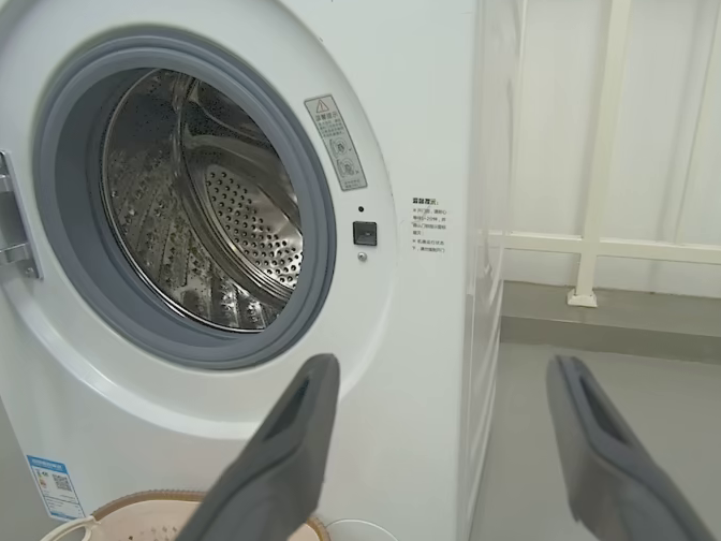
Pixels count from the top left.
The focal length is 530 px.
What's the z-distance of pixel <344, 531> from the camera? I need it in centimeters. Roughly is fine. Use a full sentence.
Pixel <344, 531> lies at roughly 60 cm from the camera.
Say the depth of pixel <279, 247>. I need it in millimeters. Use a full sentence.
Pixel <279, 247> lies at roughly 955 mm from the camera.
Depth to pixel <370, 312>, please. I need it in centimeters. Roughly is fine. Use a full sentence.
Seen from the camera, pixel <370, 312> lies at a depth of 52 cm.
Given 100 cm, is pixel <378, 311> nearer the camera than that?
yes
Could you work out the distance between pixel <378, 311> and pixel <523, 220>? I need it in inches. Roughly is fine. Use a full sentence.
Measured in 3D, the distance from pixel <378, 311> to pixel <523, 220> is 40 in.
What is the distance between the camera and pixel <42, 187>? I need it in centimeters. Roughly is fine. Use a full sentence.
Pixel <42, 187> has a depth from the camera of 60 cm.
